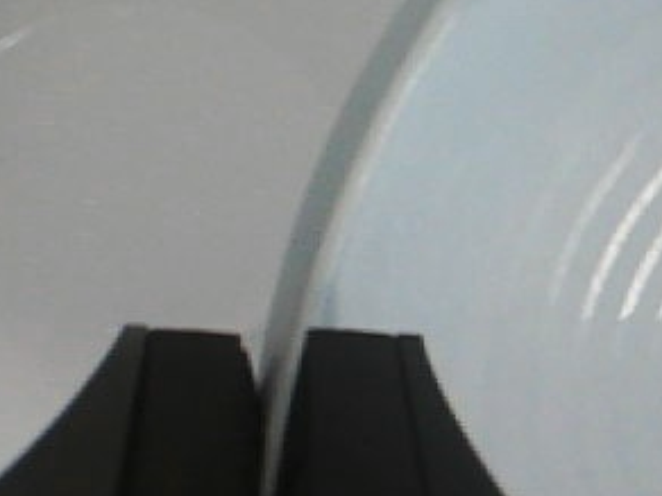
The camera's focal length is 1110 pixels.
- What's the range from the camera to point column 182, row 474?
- 3.6in
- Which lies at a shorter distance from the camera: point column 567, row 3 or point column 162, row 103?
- point column 567, row 3
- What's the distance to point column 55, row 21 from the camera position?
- 9.9in
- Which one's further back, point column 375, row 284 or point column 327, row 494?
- point column 375, row 284
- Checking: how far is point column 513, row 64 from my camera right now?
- 5.3in
